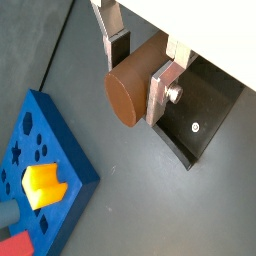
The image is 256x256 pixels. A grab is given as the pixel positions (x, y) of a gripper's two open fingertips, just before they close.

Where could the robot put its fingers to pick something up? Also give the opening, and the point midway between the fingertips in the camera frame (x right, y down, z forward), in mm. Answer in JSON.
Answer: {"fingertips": [[43, 156], [51, 213]], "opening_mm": 77, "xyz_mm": [-137, 73, 274]}

